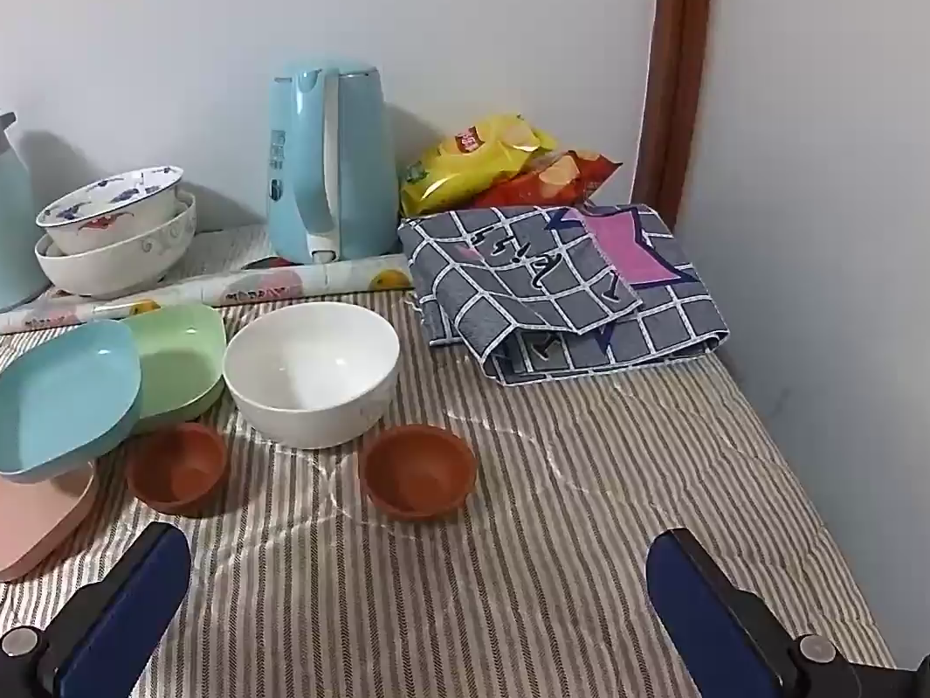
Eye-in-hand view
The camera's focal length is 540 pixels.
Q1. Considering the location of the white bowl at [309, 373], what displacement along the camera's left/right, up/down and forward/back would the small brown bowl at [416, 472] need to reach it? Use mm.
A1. 81 millimetres left, 64 millimetres up and 56 millimetres forward

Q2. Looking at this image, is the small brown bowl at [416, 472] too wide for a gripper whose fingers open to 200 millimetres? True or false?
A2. False

